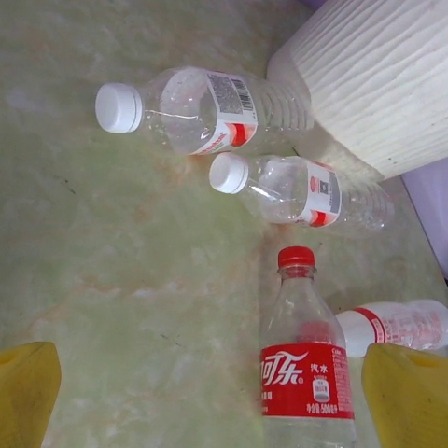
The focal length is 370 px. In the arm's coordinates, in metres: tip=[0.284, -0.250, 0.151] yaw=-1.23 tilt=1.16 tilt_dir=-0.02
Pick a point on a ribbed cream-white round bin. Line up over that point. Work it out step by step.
Ribbed cream-white round bin: at (404, 77)
Spot straight below the gripper: (43, 381)
Offset right in the image ≈ 0.215 m
Offset up in the image ≈ 0.266 m
Image right, in the arm's axes = (cos(yaw), sin(yaw)) = (cos(-1.23), sin(-1.23)) = (0.334, -0.942)
Image up, in the arm's axes = (-sin(yaw), cos(yaw)) = (0.942, 0.334)
Move = offset right × image right + offset up × image up = 0.215 × (0.334, -0.942) + 0.266 × (0.942, 0.334) = (0.322, -0.114) m
Goal = tip + move = (0.284, -0.250) + (0.322, -0.114) = (0.606, -0.364) m
Length of the move = √(0.322² + (-0.114)²) = 0.342 m
Lined up to begin with (within 0.02 m)? 0.342 ≥ 0.02, so no
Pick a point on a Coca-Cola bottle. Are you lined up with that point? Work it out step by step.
Coca-Cola bottle: at (304, 372)
Spot straight below the gripper: (43, 381)
Offset right in the image ≈ 0.149 m
Offset up in the image ≈ 0.015 m
Image right, in the arm's axes = (cos(yaw), sin(yaw)) = (cos(-1.23), sin(-1.23)) = (0.334, -0.942)
Image up, in the arm's axes = (-sin(yaw), cos(yaw)) = (0.942, 0.334)
Move = offset right × image right + offset up × image up = 0.149 × (0.334, -0.942) + 0.015 × (0.942, 0.334) = (0.064, -0.135) m
Goal = tip + move = (0.284, -0.250) + (0.064, -0.135) = (0.348, -0.385) m
Length of the move = √(0.064² + (-0.135)²) = 0.149 m
Lined up (within 0.02 m)? 0.149 ≥ 0.02, so no
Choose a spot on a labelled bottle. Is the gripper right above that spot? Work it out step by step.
Labelled bottle: at (192, 109)
Spot straight below the gripper: (43, 381)
Offset right in the image ≈ 0.045 m
Offset up in the image ≈ 0.181 m
Image right, in the arm's axes = (cos(yaw), sin(yaw)) = (cos(-1.23), sin(-1.23)) = (0.334, -0.942)
Image up, in the arm's axes = (-sin(yaw), cos(yaw)) = (0.942, 0.334)
Move = offset right × image right + offset up × image up = 0.045 × (0.334, -0.942) + 0.181 × (0.942, 0.334) = (0.186, 0.018) m
Goal = tip + move = (0.284, -0.250) + (0.186, 0.018) = (0.470, -0.232) m
Length of the move = √(0.186² + 0.018²) = 0.187 m
Lined up (within 0.02 m)? 0.187 ≥ 0.02, so no
